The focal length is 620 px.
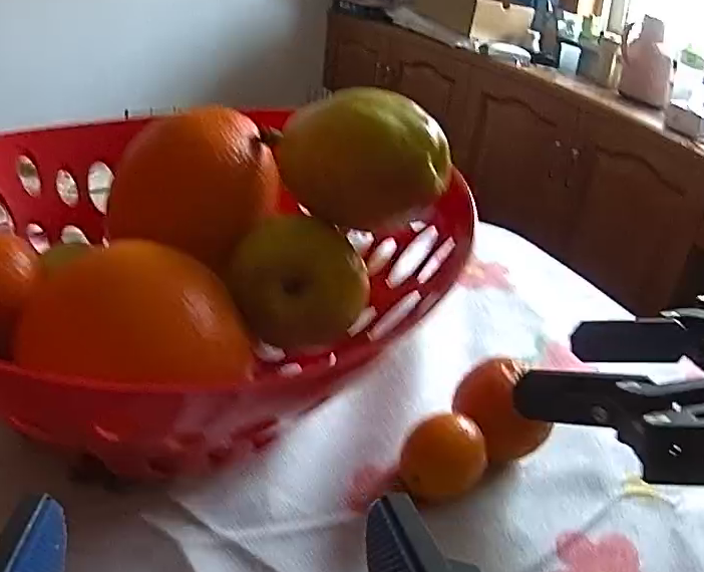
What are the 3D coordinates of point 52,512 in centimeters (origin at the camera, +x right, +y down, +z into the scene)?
(-5.5, 4.2, 9.9)

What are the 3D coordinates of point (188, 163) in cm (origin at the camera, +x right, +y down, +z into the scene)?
(-6.7, -5.3, 25.0)

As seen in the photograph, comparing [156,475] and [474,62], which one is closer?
[156,475]

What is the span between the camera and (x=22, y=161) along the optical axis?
0.278 metres

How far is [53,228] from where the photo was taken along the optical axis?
0.942 feet

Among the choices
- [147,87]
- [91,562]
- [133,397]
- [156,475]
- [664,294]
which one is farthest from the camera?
[147,87]

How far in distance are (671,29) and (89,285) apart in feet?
5.608

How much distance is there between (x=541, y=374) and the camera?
8.36 inches

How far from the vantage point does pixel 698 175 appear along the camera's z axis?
1.152 m

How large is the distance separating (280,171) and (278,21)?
2.066 m

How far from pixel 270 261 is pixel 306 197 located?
0.032 meters

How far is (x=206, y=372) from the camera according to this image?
187 mm

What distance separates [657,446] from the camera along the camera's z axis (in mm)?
154

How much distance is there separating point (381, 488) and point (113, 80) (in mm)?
1987

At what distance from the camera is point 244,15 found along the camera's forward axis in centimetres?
201.3

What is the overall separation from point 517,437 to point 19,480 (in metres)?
0.198

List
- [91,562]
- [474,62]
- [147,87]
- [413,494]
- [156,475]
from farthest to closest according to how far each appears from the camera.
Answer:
[147,87] > [474,62] > [413,494] > [156,475] > [91,562]

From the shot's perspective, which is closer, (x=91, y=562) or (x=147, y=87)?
(x=91, y=562)

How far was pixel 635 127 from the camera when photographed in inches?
49.99

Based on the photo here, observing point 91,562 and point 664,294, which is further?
point 664,294

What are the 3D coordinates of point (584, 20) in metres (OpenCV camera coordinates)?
(0.758, -0.823, 1.709)

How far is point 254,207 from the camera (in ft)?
0.851

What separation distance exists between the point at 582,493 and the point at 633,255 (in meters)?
1.241
